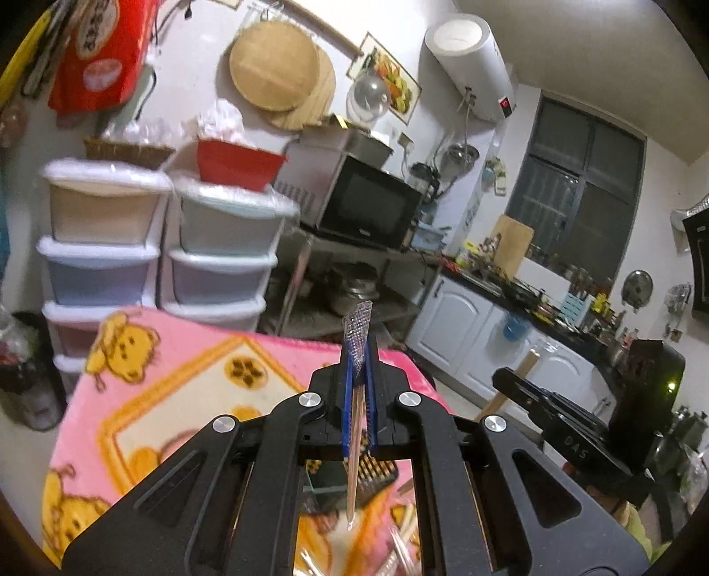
**How far does the spot at pixel x=185, y=151 lie from the point of view of this shot? Answer in a sentence.**
Along the camera's viewing axis, the spot at pixel x=185, y=151 is 0.69 m out.

**How far does the spot at pixel x=477, y=235 lie from the point of view of this shot? Answer in a sentence.**
Along the camera's viewing axis, the spot at pixel x=477, y=235 is 2.08 m out.

**How far does the spot at pixel x=164, y=93 lie from the point of view of this shot? Answer in a sentence.**
Along the camera's viewing axis, the spot at pixel x=164, y=93 is 0.53 m out.

**How far does the spot at pixel x=422, y=104 lie from the point of view of this shot? Answer in a sentence.**
Along the camera's viewing axis, the spot at pixel x=422, y=104 is 1.40 m out.

**How far does the spot at pixel x=516, y=126 lie from the point of view of this shot? Answer in a sentence.**
Along the camera's viewing axis, the spot at pixel x=516, y=126 is 1.78 m out.

**How far does the spot at pixel x=534, y=138 lie from the point of view of this shot? Answer in a sentence.**
Along the camera's viewing axis, the spot at pixel x=534, y=138 is 1.81 m out.

**Does the gap between the lens and the spot at pixel x=488, y=352 exceed 3 m?**
No

**Kindly provide the distance between the spot at pixel x=422, y=104 and the spot at pixel x=534, y=138. Answer in a sentence.**
The vector from the spot at pixel x=422, y=104 to the spot at pixel x=534, y=138 has a length of 1.28 m.

